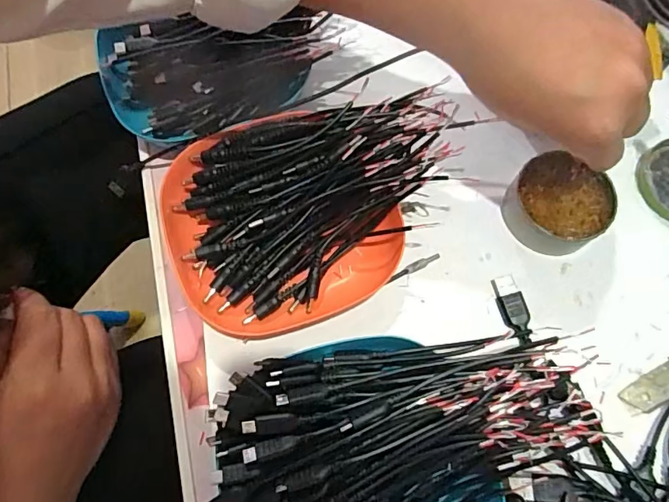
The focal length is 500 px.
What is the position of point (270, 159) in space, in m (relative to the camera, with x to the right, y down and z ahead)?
(-0.041, -0.058, 0.317)

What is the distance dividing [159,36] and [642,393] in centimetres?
39.7

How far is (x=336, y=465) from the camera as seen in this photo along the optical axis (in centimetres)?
24.9

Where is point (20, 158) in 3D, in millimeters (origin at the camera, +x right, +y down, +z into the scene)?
(-239, -70, 377)

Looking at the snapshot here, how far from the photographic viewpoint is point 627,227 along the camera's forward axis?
1.120 ft

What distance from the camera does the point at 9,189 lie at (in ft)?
1.246

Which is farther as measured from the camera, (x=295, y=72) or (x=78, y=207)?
(x=78, y=207)

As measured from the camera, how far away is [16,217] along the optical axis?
38.5cm

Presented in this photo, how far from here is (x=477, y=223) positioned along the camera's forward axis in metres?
0.343

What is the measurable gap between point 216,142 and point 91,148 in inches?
4.96

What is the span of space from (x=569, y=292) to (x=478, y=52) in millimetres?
170

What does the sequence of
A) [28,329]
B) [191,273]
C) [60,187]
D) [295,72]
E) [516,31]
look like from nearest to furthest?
1. [516,31]
2. [28,329]
3. [191,273]
4. [295,72]
5. [60,187]

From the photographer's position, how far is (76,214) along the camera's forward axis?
1.301ft

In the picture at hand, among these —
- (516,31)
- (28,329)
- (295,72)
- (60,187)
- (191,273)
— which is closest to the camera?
(516,31)

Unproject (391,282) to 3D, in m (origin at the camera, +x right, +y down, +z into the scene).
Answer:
(0.037, 0.020, 0.325)

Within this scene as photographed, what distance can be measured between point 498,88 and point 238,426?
21.7 centimetres

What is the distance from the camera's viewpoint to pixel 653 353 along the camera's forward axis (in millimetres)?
314

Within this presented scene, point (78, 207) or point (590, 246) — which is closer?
point (590, 246)

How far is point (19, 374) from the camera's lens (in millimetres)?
259

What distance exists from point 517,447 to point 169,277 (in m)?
0.228

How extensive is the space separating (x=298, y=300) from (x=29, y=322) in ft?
0.496

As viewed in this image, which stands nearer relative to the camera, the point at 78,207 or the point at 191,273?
the point at 191,273

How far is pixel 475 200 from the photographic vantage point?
1.144ft
